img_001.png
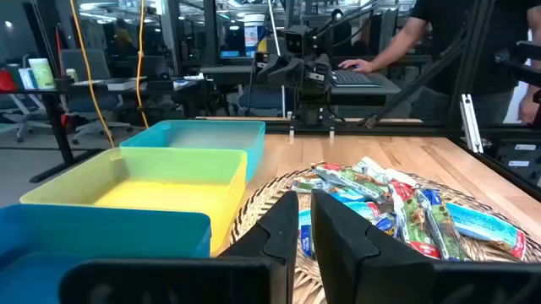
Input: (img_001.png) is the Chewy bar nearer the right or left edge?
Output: Right
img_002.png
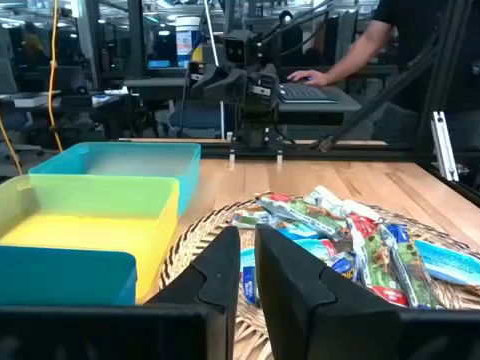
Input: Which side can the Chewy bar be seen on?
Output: Right
